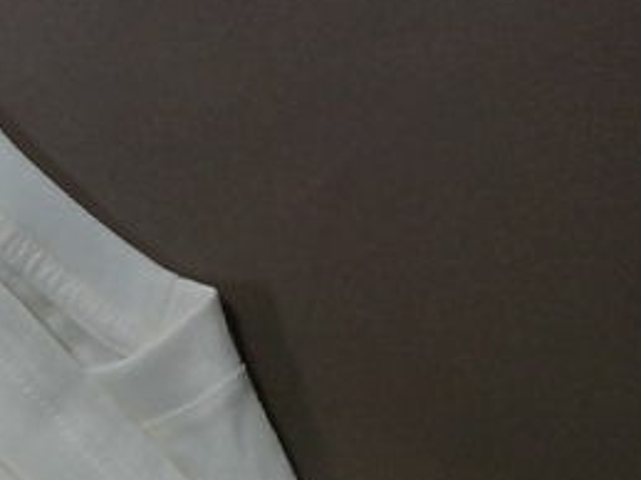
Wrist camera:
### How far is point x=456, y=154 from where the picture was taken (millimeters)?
297 mm

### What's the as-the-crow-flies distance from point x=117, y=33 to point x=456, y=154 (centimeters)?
10.4 cm

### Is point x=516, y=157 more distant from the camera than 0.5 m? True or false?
False

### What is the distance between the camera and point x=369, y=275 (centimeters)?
30.7 cm

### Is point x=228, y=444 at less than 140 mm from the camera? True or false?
False

